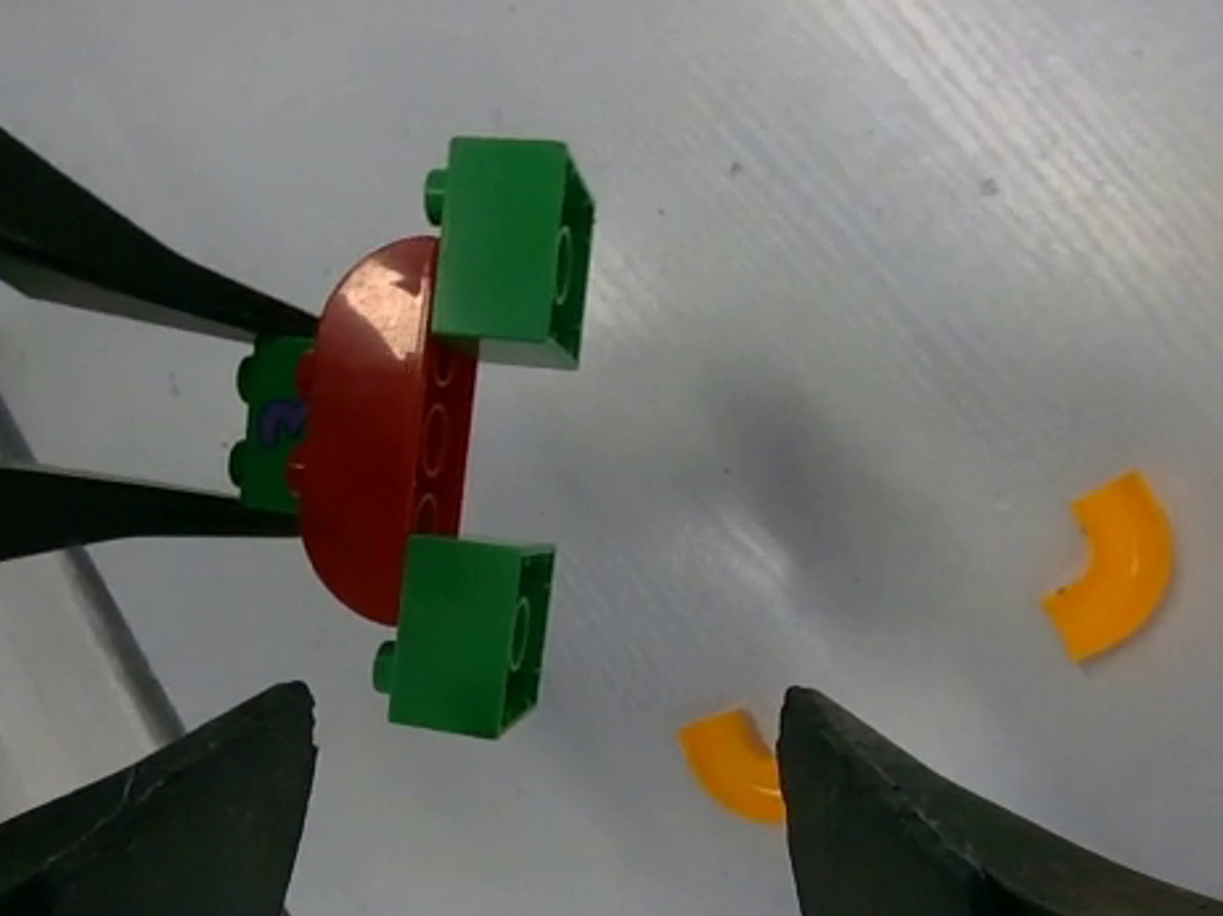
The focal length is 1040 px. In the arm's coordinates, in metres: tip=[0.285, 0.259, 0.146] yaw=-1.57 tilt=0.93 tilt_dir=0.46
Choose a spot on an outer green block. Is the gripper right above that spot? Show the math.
Outer green block: at (467, 639)
Going straight down, the gripper lands at: (831, 617)
Error right in the picture ≈ -0.021 m
Error up in the picture ≈ 0.007 m, after correcting for the viewing angle (in raw pixels, the point is below the landing spot)
Picture right, in the arm's axes = (cos(yaw), sin(yaw)) = (cos(-1.57), sin(-1.57)) = (0.001, -1.000)
Picture up, in the arm's axes = (-sin(yaw), cos(yaw)) = (1.000, 0.001)
Move = error right × picture right + error up × picture up = -0.021 × (0.001, -1.000) + 0.007 × (1.000, 0.001) = (0.007, 0.021) m
Goal = tip + move = (0.285, 0.259) + (0.007, 0.021) = (0.292, 0.280) m
Length of the move = √(0.007² + 0.021²) = 0.022 m
Lined up (within 0.02 m)? 0.022 ≥ 0.02, so no
